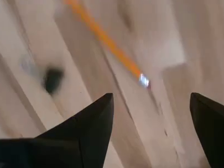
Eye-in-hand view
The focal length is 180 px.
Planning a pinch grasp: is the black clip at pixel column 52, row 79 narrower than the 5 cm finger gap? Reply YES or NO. YES
